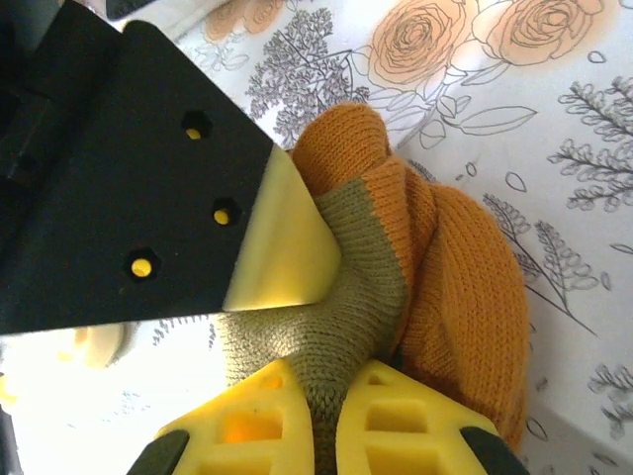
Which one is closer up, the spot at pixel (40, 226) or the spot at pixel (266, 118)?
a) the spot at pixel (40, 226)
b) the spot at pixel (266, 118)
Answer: a
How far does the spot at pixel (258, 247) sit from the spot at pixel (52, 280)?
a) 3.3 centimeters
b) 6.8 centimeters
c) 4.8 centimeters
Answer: a
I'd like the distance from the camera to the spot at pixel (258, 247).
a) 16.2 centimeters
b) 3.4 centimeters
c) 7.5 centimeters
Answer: c
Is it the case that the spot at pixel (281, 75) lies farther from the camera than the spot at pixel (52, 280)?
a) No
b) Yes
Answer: b
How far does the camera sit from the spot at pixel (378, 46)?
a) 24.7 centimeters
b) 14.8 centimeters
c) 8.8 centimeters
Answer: b
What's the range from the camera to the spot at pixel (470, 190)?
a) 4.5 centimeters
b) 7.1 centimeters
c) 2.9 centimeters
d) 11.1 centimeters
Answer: d
